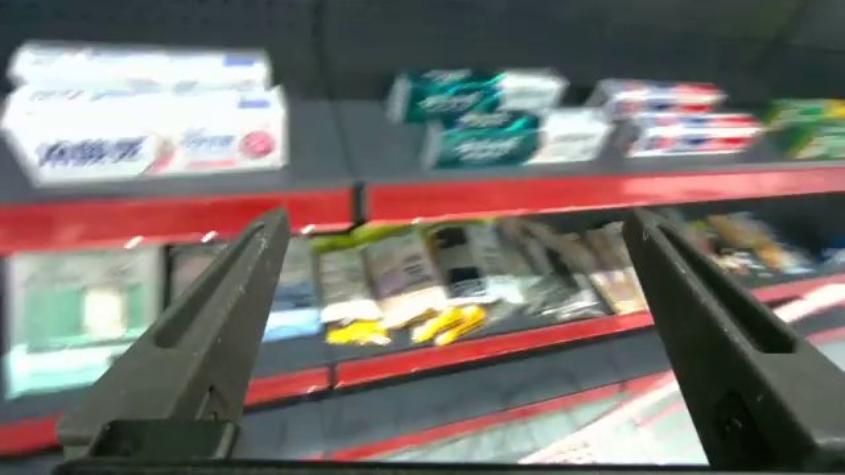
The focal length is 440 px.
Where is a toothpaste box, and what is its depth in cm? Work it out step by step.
Location: (86, 133)
Opposite edges: (143, 90), (143, 176)
Size in the image = 176 - 90 = 86 px
True size ≈ 6.8 cm
Depth = focal length · true size / size in the image = 440 · 6.8 / 86 = 34.8 cm
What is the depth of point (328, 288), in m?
0.774
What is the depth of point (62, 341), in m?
0.612
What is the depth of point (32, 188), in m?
0.333
